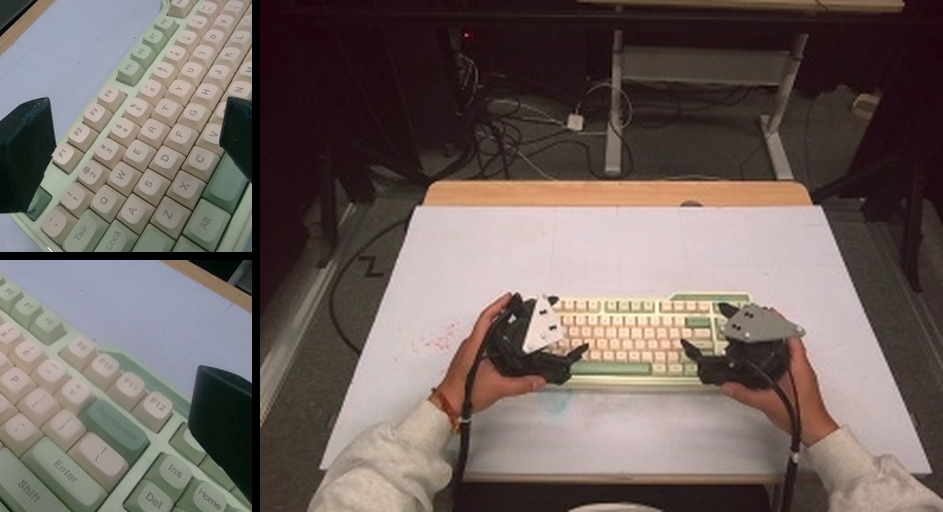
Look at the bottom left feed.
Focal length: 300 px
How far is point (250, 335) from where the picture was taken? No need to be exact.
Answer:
Depth: 35 cm.
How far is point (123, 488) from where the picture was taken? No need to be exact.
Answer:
Depth: 15 cm.
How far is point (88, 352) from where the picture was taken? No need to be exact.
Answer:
Depth: 18 cm.
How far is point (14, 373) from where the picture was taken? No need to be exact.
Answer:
Depth: 16 cm.
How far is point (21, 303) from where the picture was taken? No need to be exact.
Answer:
Depth: 19 cm.
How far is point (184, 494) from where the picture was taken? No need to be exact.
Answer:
Depth: 16 cm.
